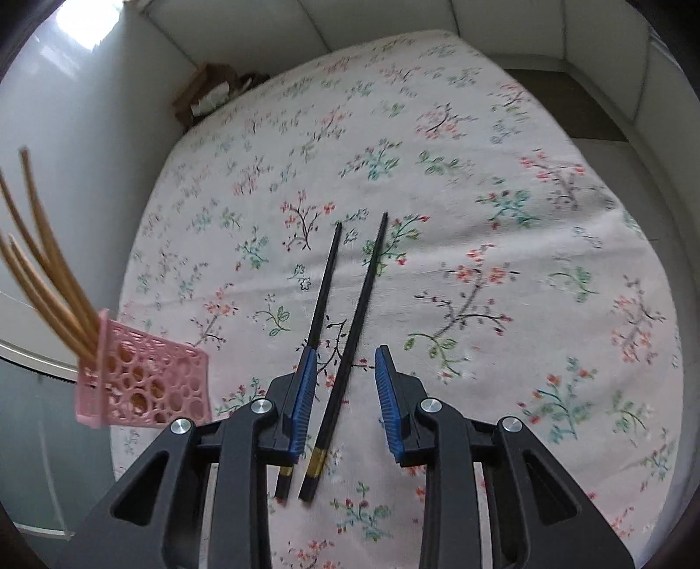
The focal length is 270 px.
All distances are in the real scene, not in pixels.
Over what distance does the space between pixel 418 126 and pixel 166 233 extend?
32.6 centimetres

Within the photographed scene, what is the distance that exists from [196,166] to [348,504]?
17.40 inches

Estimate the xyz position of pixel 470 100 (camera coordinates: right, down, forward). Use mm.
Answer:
(118, -178, 186)

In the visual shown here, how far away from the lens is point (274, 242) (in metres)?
0.213

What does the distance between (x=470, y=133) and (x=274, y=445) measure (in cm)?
23.8

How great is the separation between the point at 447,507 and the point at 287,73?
516mm

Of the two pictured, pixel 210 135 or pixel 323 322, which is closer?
pixel 323 322

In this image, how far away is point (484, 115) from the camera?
175mm

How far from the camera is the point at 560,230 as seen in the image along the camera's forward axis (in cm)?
12.8

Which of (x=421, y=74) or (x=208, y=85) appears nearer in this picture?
(x=421, y=74)

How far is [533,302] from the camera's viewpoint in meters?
0.124

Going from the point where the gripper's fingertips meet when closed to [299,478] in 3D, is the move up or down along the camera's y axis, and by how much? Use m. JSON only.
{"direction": "down", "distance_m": 0.084}

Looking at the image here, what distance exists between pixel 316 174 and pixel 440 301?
15.3 centimetres

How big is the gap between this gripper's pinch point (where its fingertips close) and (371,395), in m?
0.030

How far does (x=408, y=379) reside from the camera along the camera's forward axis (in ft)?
0.306

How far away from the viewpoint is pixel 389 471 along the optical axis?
0.123 meters

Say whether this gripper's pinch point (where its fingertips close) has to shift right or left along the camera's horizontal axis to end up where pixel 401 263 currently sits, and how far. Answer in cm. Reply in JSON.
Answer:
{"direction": "right", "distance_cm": 3.4}

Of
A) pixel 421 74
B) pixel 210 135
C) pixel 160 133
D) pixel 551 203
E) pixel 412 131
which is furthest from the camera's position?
pixel 160 133

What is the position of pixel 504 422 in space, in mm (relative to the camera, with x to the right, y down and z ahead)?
(49, 41, 65)

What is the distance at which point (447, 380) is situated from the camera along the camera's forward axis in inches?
5.15

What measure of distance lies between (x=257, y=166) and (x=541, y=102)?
307 millimetres

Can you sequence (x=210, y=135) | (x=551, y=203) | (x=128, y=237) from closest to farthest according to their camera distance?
(x=551, y=203) → (x=210, y=135) → (x=128, y=237)

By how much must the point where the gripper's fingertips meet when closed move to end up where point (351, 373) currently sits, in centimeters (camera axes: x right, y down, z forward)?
(0.2, 1.3, 2.4)

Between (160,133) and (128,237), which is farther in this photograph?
(160,133)

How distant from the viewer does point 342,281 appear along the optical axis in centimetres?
17.7

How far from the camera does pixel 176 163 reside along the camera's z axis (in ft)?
1.228

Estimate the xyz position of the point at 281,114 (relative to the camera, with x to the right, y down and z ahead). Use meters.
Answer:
(-0.082, -0.226, 0.288)
